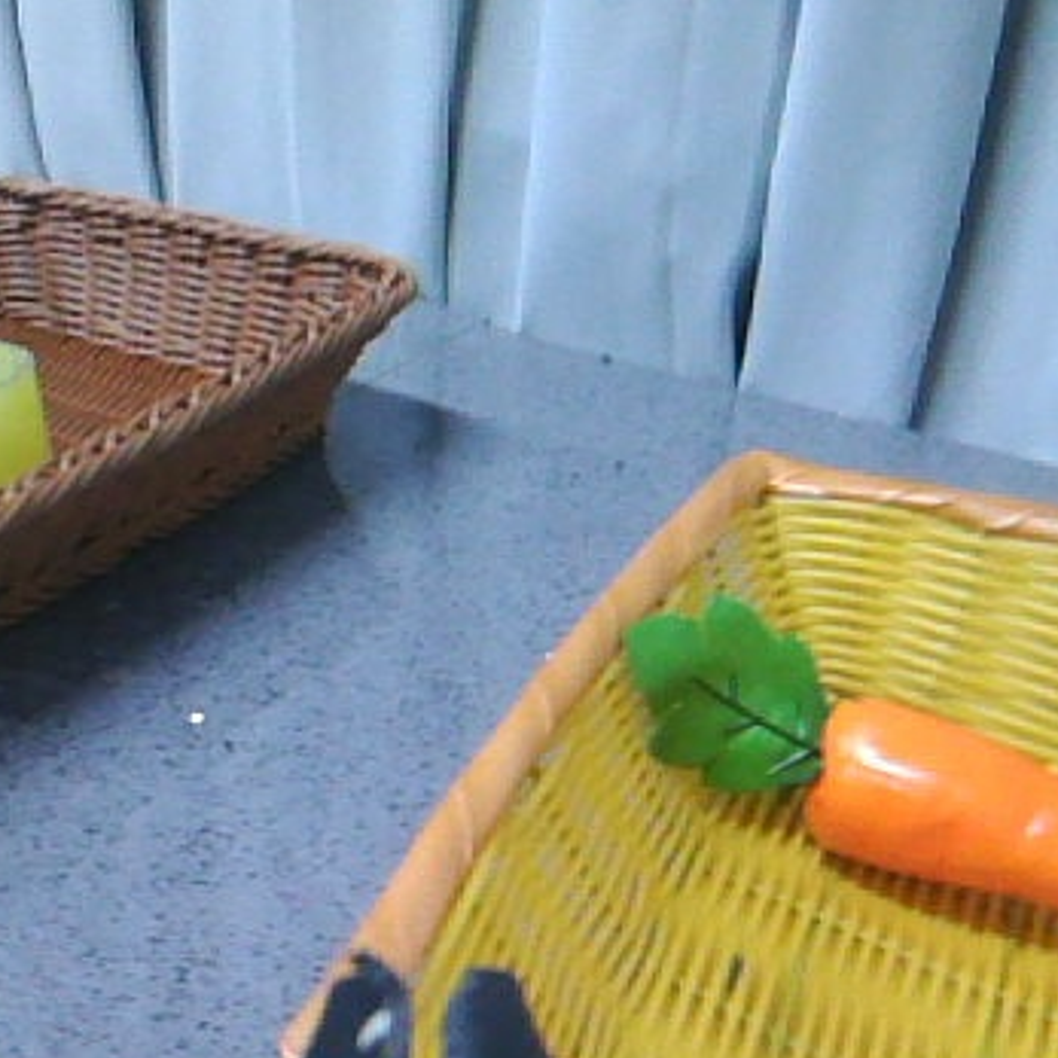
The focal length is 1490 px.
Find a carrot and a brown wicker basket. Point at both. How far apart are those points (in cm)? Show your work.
Carrot: at (910, 794), depth ≈ 36.0 cm
Brown wicker basket: at (193, 339), depth ≈ 64.0 cm
Offset across the image ≈ 27.4 cm
Depth offset = 64.0 − 36.0 = 28.0 cm
Straight-line distance = √(offset across the image² + depth offset²) = √(27.4² + 28.0²) = 39.2 cm
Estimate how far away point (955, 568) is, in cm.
43.3
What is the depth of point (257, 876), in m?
0.382
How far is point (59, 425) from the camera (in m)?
0.584
